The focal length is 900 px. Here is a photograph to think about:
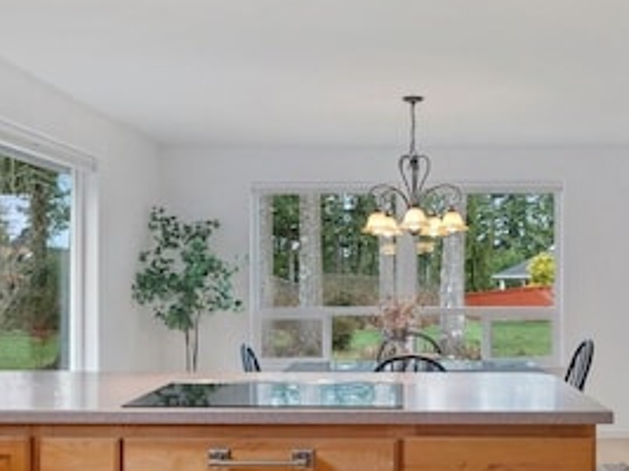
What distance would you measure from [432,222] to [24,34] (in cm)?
220

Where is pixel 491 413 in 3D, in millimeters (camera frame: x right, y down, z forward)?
(478, 481, 2388)

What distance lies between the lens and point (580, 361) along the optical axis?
500 cm

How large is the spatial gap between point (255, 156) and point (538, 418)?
5131mm

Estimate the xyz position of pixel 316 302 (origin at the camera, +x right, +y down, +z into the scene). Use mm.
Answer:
(30, 536, 7181)

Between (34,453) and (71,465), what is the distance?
0.11 metres

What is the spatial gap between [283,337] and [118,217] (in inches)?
66.9

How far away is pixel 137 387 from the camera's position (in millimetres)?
3006

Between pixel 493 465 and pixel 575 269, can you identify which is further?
pixel 575 269

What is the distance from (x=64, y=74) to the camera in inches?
186

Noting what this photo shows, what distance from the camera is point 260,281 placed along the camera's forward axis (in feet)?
23.8

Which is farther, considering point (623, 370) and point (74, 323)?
point (623, 370)

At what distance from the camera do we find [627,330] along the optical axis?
6926 mm

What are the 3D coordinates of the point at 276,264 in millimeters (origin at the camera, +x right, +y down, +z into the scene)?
(-285, 240, 7264)

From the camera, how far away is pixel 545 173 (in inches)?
276

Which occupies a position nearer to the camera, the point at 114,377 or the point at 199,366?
the point at 114,377

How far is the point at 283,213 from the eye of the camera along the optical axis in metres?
7.27

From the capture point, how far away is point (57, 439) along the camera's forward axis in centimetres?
253

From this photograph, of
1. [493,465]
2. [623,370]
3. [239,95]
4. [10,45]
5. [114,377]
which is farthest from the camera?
[623,370]

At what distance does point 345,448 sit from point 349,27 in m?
1.95

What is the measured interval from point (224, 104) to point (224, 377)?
260 centimetres

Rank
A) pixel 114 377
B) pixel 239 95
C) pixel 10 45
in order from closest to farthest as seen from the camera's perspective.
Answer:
1. pixel 114 377
2. pixel 10 45
3. pixel 239 95

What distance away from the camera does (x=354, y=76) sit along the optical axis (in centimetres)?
469
